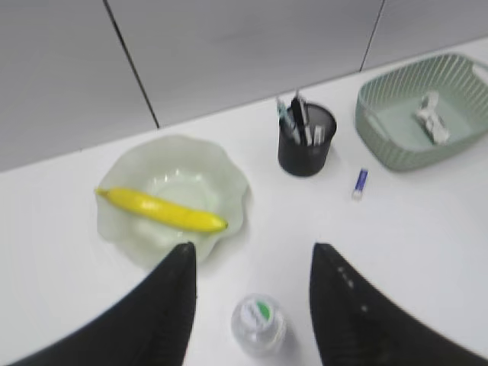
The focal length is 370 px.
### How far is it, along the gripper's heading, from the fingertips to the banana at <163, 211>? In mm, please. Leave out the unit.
382

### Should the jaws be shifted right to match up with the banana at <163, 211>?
No.

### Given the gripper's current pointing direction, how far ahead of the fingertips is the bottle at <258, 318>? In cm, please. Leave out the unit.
17.0

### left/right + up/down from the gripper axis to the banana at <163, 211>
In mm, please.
122 left; 179 down

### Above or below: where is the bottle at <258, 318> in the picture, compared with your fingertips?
Below.

